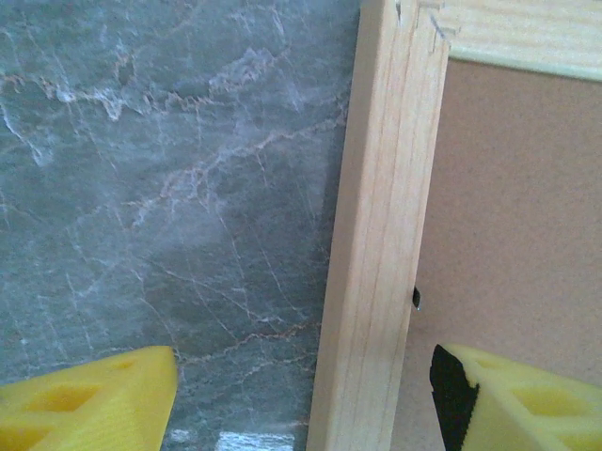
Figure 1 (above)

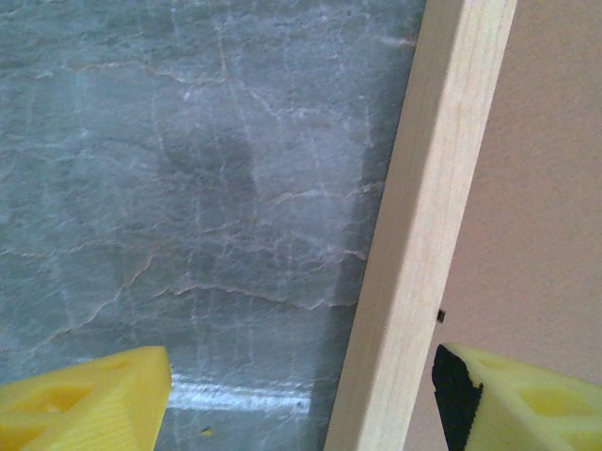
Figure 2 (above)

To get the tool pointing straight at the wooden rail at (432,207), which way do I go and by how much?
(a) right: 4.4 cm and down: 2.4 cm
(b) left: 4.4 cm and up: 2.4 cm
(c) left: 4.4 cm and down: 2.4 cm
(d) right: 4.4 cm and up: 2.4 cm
d
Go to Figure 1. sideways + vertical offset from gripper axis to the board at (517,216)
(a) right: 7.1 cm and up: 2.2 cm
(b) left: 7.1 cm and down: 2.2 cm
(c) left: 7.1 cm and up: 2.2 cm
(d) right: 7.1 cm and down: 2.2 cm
a
